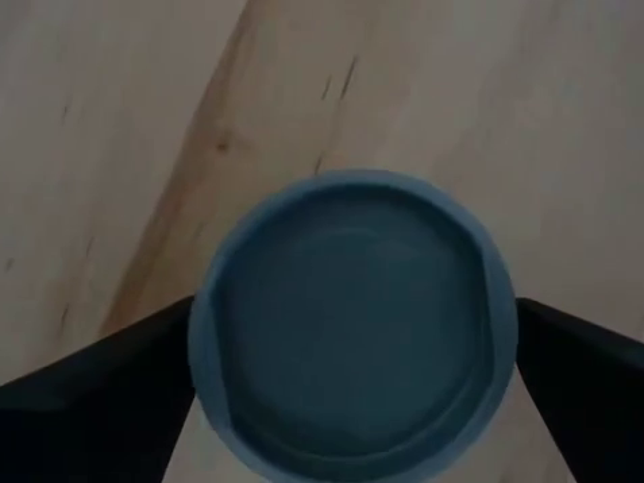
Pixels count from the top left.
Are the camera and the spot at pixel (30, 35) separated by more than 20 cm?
nope

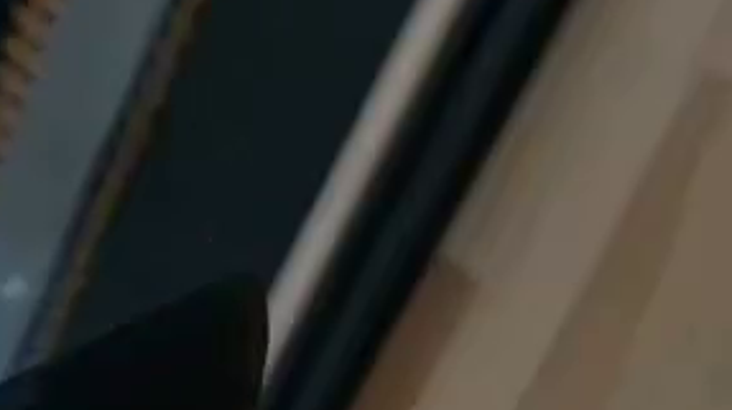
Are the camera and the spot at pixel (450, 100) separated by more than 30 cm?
nope

